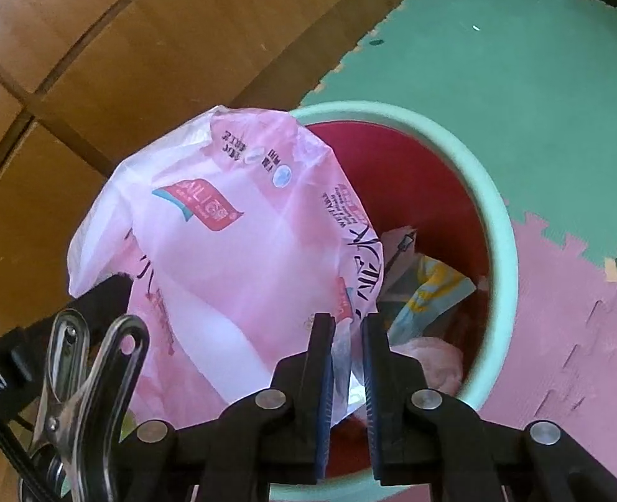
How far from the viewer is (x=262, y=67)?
0.50m

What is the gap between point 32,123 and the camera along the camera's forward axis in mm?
319

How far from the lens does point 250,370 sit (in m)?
0.12

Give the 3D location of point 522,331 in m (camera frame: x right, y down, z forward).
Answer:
(0.231, 0.092, 0.366)

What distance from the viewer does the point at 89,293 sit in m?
0.13

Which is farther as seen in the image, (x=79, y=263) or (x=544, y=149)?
(x=544, y=149)

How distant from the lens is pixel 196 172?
13.2 cm

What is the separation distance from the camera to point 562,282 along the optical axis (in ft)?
1.20

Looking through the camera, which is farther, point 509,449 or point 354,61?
point 354,61

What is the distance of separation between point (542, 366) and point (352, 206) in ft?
1.10

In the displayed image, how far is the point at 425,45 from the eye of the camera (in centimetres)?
58.5

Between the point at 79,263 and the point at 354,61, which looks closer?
the point at 79,263

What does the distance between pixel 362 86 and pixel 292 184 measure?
0.54m

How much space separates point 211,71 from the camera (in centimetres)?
45.1

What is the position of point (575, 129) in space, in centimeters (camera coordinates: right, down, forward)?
(37.0, -16.6, 41.9)

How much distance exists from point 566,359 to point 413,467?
0.38 m

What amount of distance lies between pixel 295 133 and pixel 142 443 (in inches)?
4.55

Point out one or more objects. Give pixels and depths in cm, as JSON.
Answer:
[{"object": "red bin", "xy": [431, 189], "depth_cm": 23.7}, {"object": "green-rimmed bin", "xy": [500, 245], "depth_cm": 16.2}, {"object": "foam floor mat", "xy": [568, 108], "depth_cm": 43.5}, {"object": "pink plastic bag", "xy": [226, 258], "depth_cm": 12.7}]
